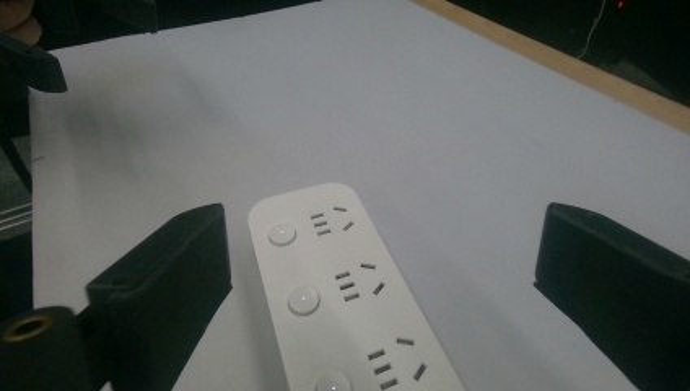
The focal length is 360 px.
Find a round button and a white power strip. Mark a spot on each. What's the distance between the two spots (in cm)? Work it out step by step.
Round button: pixel (303, 300), depth ≈ 16.9 cm
White power strip: pixel (358, 342), depth ≈ 15.8 cm
Offset across the image ≈ 3.0 cm
Depth offset = 16.9 - 15.8 = 1.1 cm
Total distance = sqrt(offset across the image^2 + depth offset^2) = sqrt(3.0^2 + 1.1^2) = 3.2 cm
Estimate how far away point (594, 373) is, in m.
0.181
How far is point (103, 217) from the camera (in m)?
0.243
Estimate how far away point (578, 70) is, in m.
0.399
